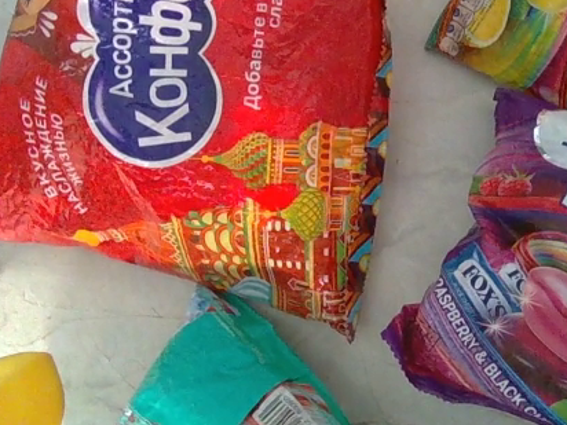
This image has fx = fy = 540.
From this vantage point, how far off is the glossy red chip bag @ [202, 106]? roughly 0.24 m
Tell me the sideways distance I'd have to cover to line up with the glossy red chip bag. left 0.05 m
